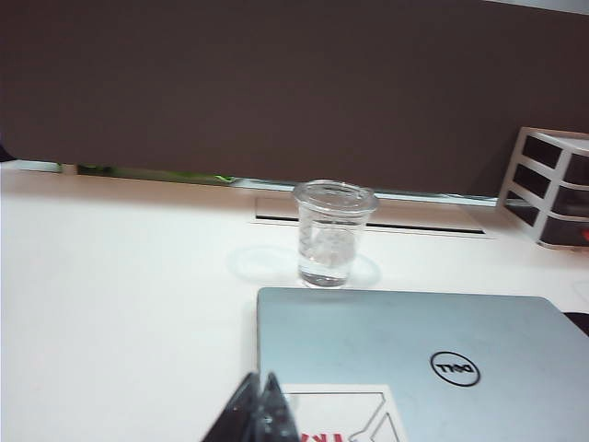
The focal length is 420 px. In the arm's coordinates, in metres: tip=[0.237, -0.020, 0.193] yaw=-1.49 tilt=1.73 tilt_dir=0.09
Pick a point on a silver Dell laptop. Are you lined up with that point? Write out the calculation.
Silver Dell laptop: pixel (479, 368)
Spot straight below the gripper: below the picture
Gap right in the picture ≈ 0.172 m
Gap up in the picture ≈ 0.211 m
Picture right, in the arm's axes = (cos(yaw), sin(yaw)) = (cos(-1.49), sin(-1.49)) = (0.081, -0.997)
Picture up, in the arm's axes = (-sin(yaw), cos(yaw)) = (0.997, 0.081)
Move = gap right · picture right + gap up · picture up = 0.172 · (0.081, -0.997) + 0.211 · (0.997, 0.081) = (0.224, -0.154) m
Goal = tip + move = (0.237, -0.020) + (0.224, -0.154) = (0.461, -0.174) m
Distance to move = √(0.224² + (-0.154)²) = 0.272 m
Lined up (within 0.02 m)? 0.272 ≥ 0.02, so no
